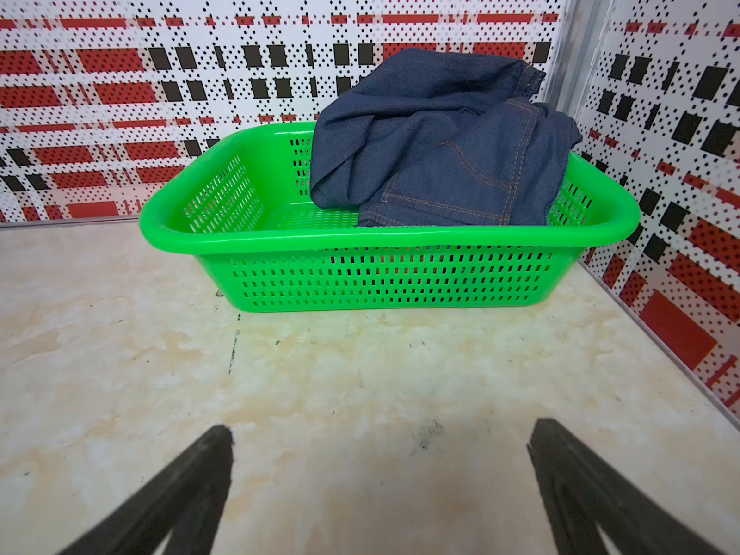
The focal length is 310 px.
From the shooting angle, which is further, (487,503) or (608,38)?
(608,38)

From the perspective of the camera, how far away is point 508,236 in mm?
202

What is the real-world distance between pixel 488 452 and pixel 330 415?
105 millimetres

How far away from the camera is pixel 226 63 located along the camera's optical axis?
1.296 feet

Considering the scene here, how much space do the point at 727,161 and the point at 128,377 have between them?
51.2cm

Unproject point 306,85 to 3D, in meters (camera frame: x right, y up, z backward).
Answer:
(-0.083, 0.240, -0.416)

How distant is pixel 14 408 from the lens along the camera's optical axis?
230 mm

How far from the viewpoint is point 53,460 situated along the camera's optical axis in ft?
0.66

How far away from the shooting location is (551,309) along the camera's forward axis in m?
0.29

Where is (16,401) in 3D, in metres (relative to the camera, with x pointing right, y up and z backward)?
(-0.255, -0.084, -0.234)

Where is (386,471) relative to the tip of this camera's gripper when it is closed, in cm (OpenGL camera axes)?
(0.7, -6.0, -9.3)

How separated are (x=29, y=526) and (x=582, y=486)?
0.879ft

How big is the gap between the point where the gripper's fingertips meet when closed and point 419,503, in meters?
0.11

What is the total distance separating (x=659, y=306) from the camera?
1.042ft

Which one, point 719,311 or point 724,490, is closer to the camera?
point 724,490

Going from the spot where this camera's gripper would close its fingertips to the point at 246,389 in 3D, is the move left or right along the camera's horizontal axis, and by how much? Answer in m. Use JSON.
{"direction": "left", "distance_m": 0.095}

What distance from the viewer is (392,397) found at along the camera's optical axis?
0.741 feet

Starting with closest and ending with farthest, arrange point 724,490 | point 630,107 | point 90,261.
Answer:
point 724,490
point 630,107
point 90,261

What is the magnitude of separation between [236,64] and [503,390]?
0.46 m

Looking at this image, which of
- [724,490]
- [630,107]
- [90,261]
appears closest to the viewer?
[724,490]

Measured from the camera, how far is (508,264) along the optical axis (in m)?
0.24

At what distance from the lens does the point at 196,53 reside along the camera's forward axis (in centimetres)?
38.7

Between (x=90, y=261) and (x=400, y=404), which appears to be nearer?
(x=400, y=404)

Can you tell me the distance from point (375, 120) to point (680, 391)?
0.38m

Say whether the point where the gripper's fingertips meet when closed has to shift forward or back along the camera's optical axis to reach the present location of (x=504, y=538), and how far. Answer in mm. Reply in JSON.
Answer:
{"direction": "forward", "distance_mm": 66}

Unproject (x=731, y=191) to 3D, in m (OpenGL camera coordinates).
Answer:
(0.301, 0.067, -0.247)

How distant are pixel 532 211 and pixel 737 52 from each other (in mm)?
184
